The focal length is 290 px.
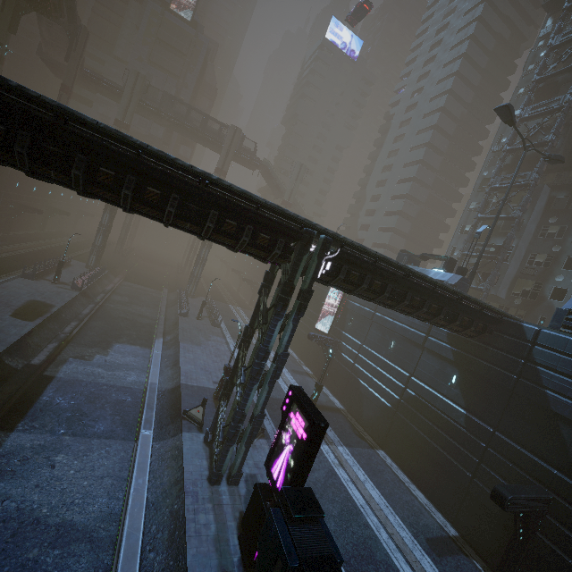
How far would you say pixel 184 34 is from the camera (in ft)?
188

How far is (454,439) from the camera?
17.2 m

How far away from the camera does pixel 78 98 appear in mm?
56719

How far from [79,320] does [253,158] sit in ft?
141

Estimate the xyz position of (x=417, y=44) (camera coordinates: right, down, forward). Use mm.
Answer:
(27210, -49900, 59031)

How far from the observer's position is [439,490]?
17141 mm

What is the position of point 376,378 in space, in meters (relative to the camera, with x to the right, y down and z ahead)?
(7.53, 7.68, 23.73)

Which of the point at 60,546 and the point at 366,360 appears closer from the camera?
the point at 60,546

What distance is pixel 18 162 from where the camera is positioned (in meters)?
8.09

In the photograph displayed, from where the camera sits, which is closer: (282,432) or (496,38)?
(282,432)

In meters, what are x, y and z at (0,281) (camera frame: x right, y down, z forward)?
(-25.18, -0.43, 25.22)

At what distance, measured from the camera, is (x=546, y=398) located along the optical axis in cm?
1398

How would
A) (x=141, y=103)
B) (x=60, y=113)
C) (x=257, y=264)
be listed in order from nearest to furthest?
1. (x=60, y=113)
2. (x=141, y=103)
3. (x=257, y=264)

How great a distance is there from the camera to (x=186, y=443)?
14594 millimetres

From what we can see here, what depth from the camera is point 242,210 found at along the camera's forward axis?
1011cm

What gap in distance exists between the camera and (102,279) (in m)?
38.5

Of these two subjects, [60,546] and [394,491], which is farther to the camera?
[394,491]

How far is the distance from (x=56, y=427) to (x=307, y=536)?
1329cm

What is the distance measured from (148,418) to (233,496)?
654 centimetres

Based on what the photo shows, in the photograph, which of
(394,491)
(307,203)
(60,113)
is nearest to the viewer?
(60,113)

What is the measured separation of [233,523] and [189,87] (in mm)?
72972

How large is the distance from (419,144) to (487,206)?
2230 centimetres

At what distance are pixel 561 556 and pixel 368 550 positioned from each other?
803 cm
